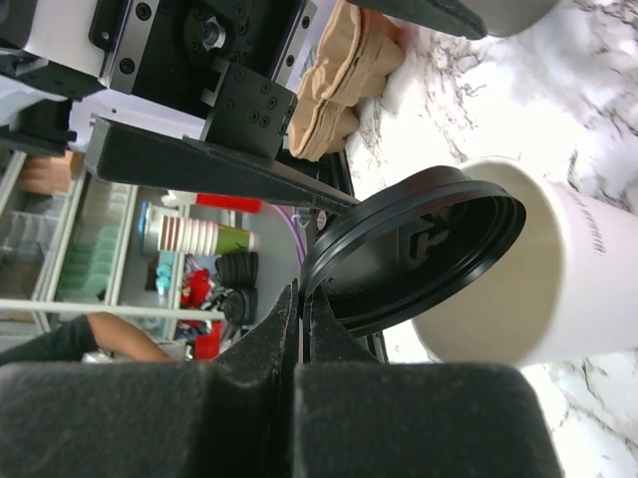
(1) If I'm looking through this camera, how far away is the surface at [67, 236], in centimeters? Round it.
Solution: Depth: 215 cm.
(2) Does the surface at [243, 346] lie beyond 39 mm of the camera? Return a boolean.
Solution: True
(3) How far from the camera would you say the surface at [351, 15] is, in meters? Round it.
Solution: It's about 0.41 m away.
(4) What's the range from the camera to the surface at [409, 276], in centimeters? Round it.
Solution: I'd estimate 17 cm.
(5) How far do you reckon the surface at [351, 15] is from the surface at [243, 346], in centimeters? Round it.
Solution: They're about 42 cm apart.
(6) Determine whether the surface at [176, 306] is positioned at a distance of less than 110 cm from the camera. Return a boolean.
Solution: False
